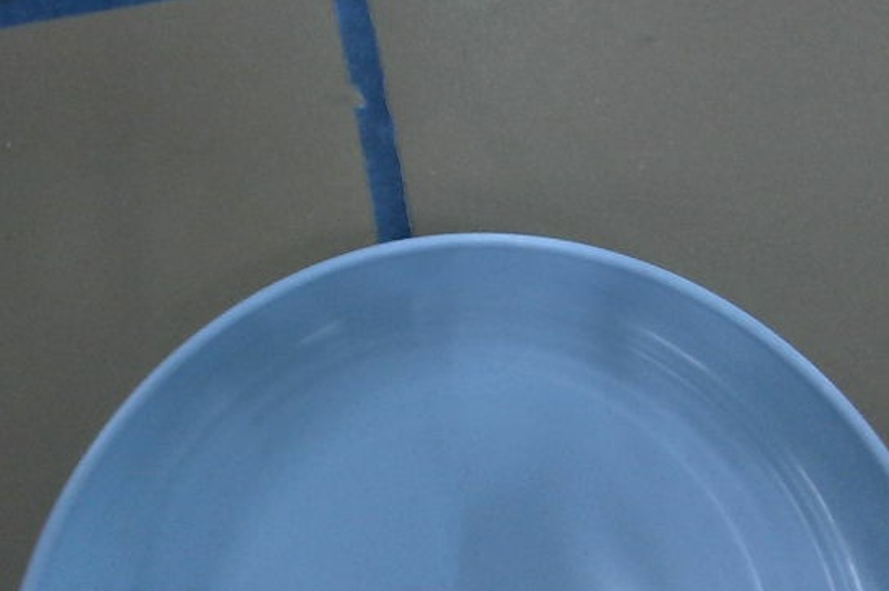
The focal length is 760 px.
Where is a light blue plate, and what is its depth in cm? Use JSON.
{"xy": [469, 436], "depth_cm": 18.7}
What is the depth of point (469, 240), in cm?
17.6
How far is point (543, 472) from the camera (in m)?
0.186
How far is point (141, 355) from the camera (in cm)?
19.4
